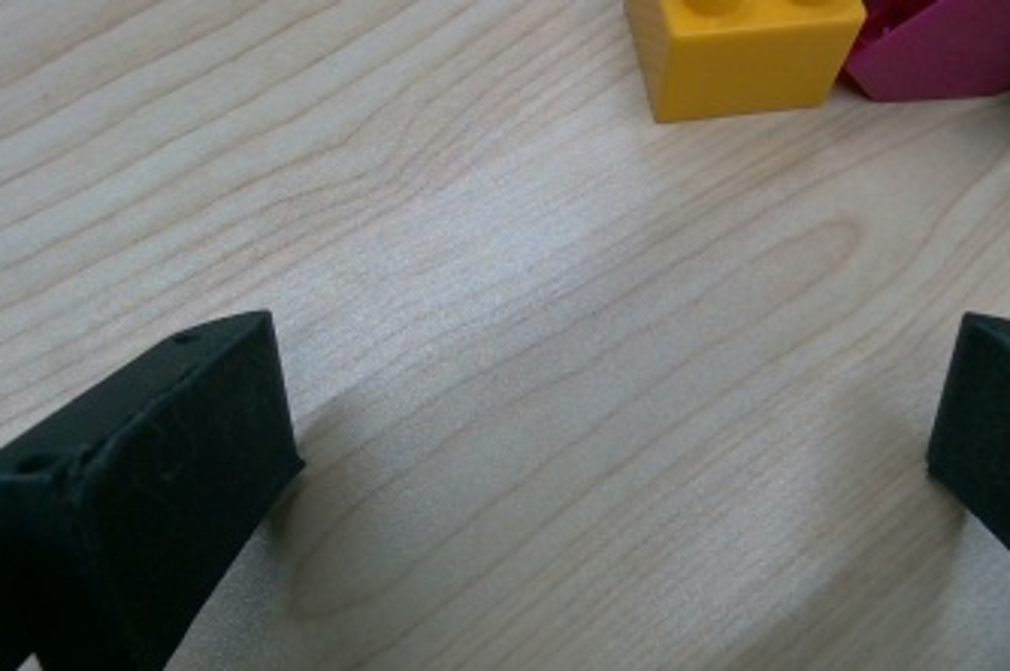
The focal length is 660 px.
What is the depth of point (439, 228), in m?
0.109
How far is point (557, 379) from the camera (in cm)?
10.0
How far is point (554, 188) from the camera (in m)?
0.112
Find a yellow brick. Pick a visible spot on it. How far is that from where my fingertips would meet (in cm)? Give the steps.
Where the fingertips would meet: at (600, 334), depth ≈ 10.8 cm
Yellow brick: at (739, 55), depth ≈ 10.5 cm
Forward = object depth − fingertip depth = 10.5 − 10.8 = -0.3 cm
Right of the fingertips ≈ 2.2 cm
Down from the fingertips ≈ -4.5 cm
Distance = √(forward² + right² + down²) = √((-0.3)² + 2.2² + (-4.5)²) = 5.0 cm
